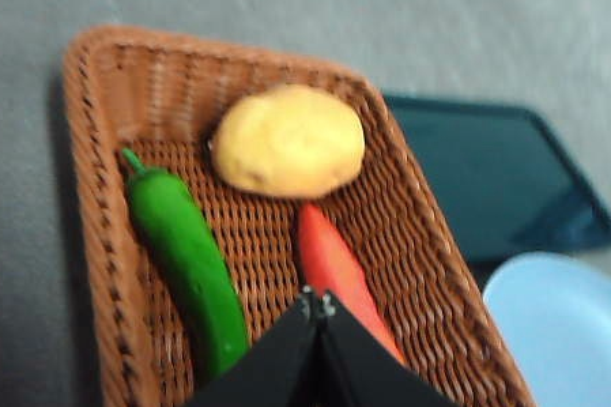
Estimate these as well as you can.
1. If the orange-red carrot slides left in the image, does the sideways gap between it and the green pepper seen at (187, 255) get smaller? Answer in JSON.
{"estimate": "yes"}
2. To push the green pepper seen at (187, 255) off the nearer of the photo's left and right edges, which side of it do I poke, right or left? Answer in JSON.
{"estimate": "right"}
